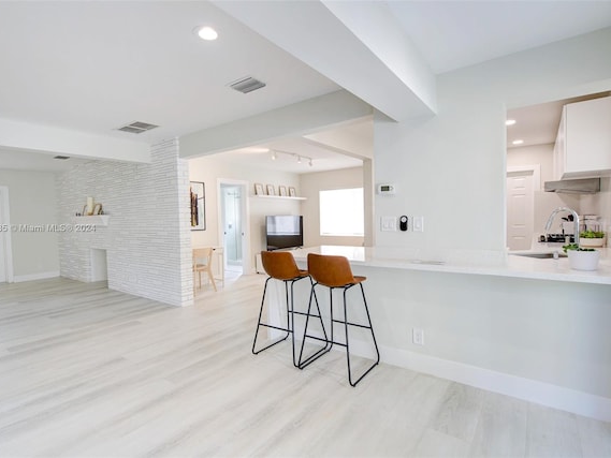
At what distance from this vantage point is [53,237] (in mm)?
7663

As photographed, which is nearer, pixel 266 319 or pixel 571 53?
pixel 571 53

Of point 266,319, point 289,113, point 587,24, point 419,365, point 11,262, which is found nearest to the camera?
point 587,24

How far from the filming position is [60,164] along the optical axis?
645 cm

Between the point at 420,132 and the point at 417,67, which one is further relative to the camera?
the point at 420,132

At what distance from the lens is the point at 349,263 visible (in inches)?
98.8

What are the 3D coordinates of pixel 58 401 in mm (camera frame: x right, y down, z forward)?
(-1801, 1260, 2321)

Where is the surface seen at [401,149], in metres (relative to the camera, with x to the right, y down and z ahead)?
(0.81, -0.68, 2.75)

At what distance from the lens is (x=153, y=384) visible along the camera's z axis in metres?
2.53

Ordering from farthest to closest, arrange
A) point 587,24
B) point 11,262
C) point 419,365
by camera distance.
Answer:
point 11,262, point 419,365, point 587,24

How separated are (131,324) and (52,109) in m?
2.59

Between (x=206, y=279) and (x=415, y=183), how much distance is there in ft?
16.4

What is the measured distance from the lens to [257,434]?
191 centimetres

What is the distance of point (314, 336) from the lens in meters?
3.21

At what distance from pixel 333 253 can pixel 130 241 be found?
4.05 m

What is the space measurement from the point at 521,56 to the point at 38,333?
545 cm

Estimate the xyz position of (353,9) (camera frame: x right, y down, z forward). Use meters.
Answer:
(0.21, -0.95, 1.39)

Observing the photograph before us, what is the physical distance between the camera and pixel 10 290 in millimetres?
6187

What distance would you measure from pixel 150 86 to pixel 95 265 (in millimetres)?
5355

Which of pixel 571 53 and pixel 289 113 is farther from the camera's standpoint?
pixel 289 113

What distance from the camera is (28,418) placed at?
6.98ft

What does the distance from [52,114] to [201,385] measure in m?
3.35

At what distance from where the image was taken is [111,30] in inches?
78.8
